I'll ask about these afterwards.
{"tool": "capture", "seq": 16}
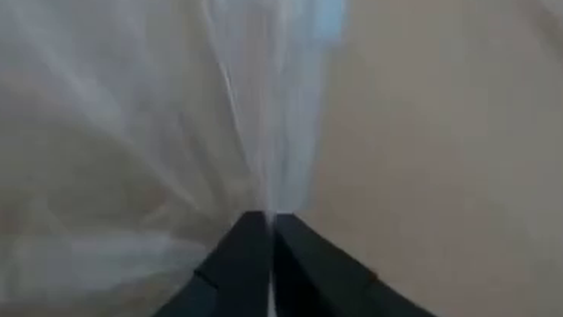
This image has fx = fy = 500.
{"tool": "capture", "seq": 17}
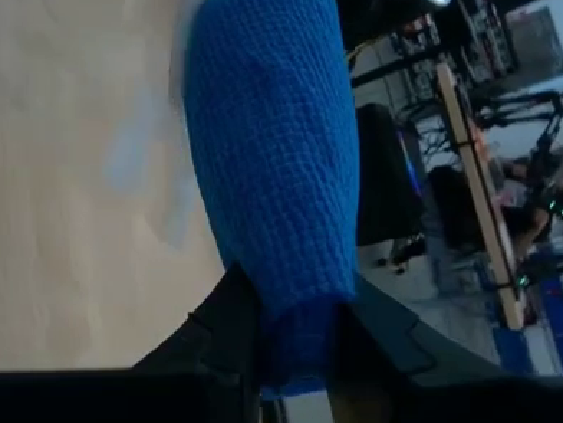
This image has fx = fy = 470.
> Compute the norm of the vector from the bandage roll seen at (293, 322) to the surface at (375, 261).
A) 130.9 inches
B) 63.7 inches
A
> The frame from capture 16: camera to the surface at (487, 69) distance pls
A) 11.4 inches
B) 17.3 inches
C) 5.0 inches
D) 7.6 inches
C
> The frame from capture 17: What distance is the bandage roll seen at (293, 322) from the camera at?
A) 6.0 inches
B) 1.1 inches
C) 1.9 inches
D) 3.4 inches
D
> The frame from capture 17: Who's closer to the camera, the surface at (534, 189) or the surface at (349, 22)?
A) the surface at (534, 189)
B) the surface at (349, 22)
B
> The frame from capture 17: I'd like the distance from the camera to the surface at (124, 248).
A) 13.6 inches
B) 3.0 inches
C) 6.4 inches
A
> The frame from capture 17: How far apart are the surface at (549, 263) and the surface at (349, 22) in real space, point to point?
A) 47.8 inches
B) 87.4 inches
B
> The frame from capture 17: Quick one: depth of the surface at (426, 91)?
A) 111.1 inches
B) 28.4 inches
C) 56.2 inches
A
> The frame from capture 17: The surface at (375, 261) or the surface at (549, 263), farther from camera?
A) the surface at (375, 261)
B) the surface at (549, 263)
A
